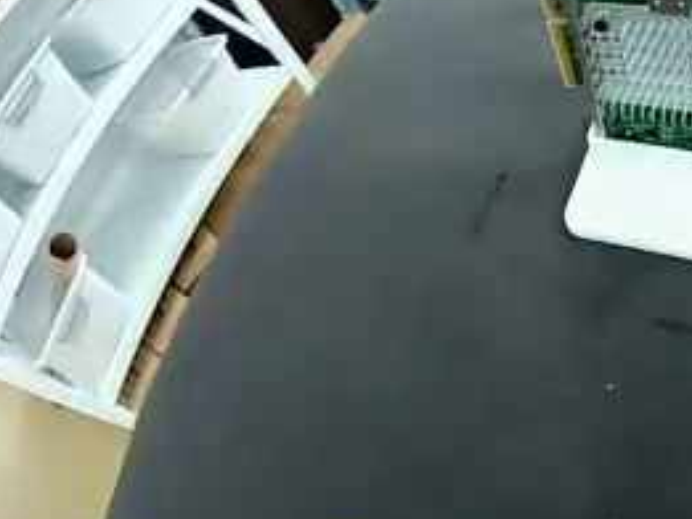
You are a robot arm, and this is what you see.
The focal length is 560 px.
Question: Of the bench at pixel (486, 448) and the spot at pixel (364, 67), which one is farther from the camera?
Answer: The spot at pixel (364, 67) is farther.

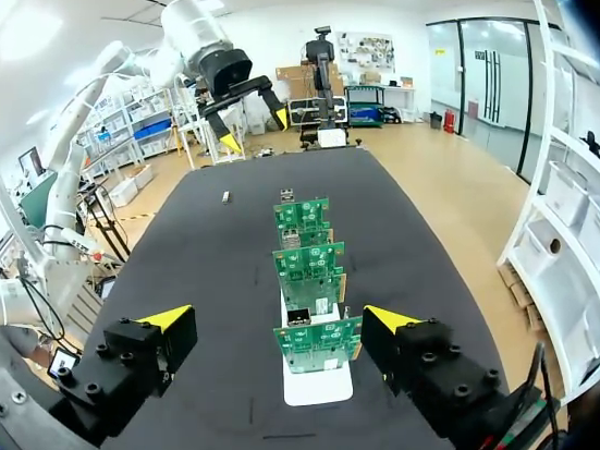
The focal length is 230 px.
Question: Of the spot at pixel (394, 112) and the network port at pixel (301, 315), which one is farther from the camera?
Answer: The spot at pixel (394, 112) is farther.

